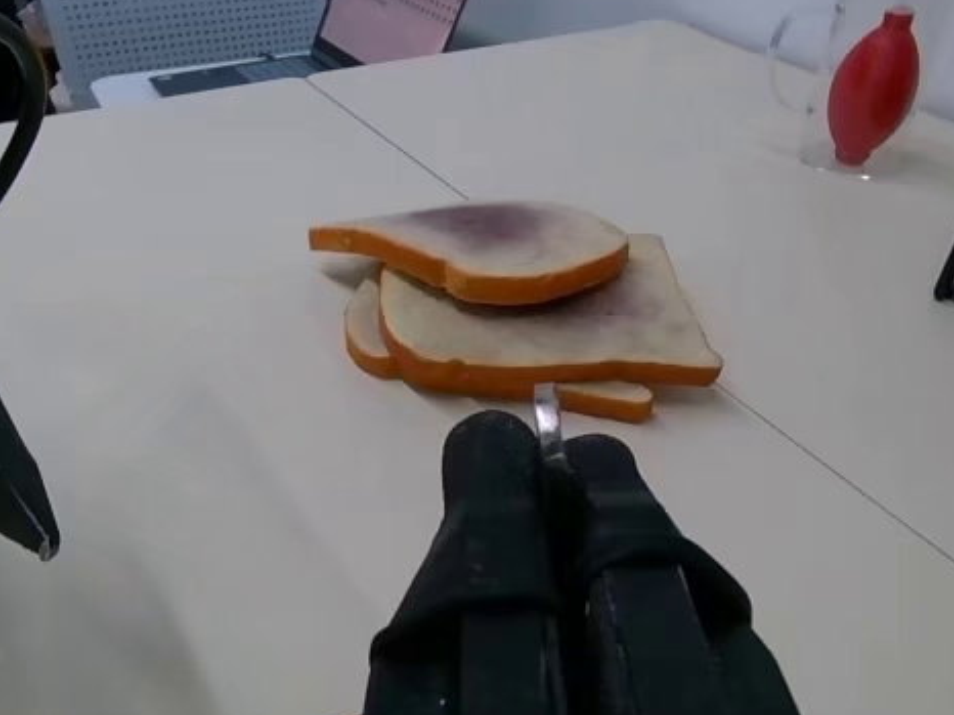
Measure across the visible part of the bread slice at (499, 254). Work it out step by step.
Physical span ≈ 12.0 cm
Opposite edges: (363, 254), (625, 254)
Apparent span = 625 - 363 = 262 px
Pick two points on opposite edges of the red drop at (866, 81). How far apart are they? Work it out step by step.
Physical span ≈ 4.9 cm
Opposite edges: (840, 68), (912, 104)
Apparent span = √((912 - 840)² + (104 - 68)²) = 80 px
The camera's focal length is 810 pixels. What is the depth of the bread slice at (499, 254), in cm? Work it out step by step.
Depth = focal length × physical span / apparent span = 810 × 12.0 / 262 = 37.1 cm
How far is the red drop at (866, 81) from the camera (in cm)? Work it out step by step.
Depth = focal length × physical span / apparent span = 810 × 4.9 / 80 = 49.6 cm
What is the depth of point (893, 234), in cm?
46.8
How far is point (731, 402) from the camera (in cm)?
34.3
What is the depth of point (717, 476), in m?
0.309
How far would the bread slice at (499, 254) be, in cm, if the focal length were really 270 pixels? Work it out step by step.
Depth = focal length × physical span / apparent span = 270 × 12.0 / 262 = 12.4 cm
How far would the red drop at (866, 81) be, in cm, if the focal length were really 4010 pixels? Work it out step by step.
Depth = focal length × physical span / apparent span = 4010 × 4.9 / 80 = 245.6 cm
